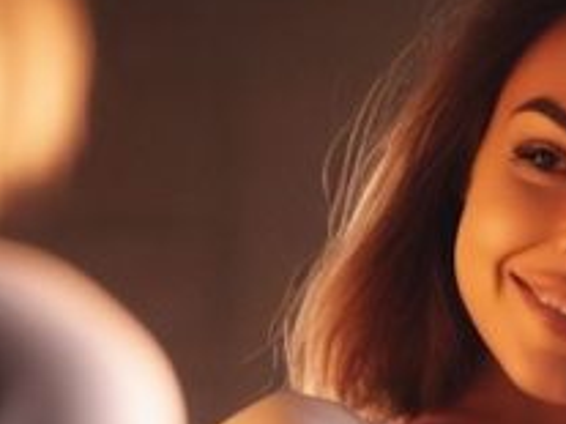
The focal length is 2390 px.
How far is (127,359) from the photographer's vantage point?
0.40 meters

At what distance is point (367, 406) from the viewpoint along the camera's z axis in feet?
3.37

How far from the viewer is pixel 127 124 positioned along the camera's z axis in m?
1.81

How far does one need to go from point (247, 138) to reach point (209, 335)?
146mm

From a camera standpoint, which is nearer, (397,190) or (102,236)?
(397,190)

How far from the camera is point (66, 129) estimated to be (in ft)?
1.39

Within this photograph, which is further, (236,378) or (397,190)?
(236,378)

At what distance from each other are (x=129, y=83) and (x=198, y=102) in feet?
0.23

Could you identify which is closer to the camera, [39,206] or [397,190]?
[397,190]

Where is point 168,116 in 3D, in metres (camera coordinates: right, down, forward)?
(-0.09, -0.07, 1.79)

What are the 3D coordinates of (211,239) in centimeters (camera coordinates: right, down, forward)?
(-5, 2, 175)

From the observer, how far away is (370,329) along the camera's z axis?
101cm

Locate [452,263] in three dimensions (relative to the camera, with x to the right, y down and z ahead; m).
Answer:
(0.07, 0.02, 1.00)

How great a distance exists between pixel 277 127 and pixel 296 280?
0.12 meters

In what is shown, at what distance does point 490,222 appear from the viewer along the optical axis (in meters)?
0.95

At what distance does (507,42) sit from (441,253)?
0.31 ft

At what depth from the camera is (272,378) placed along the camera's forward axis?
1710 mm

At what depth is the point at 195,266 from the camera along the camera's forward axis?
5.70 feet

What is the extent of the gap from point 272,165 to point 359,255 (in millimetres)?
734

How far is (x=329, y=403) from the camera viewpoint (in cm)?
94

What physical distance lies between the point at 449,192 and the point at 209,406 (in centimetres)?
75
